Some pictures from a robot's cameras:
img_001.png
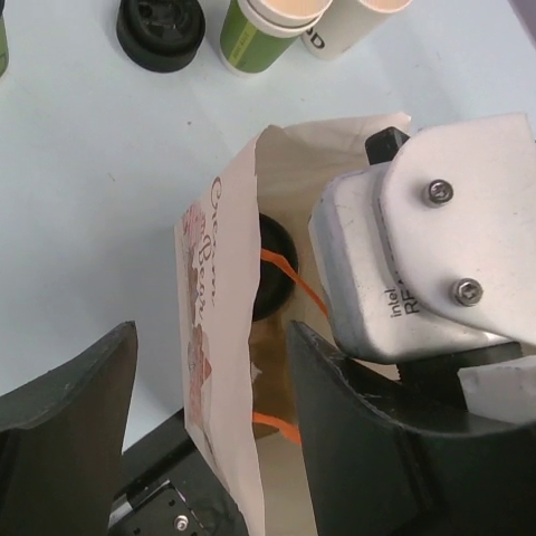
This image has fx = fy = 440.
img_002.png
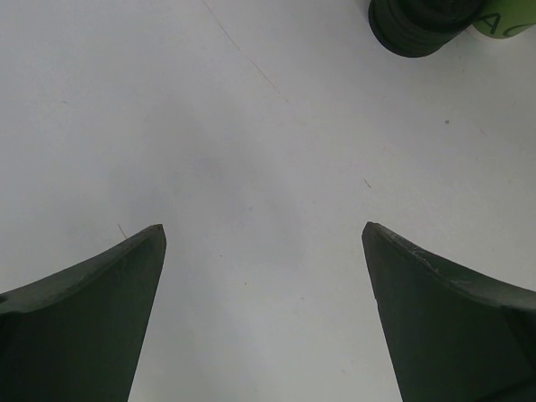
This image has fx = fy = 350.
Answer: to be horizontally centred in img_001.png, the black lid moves right.
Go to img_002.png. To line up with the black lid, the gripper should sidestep right.
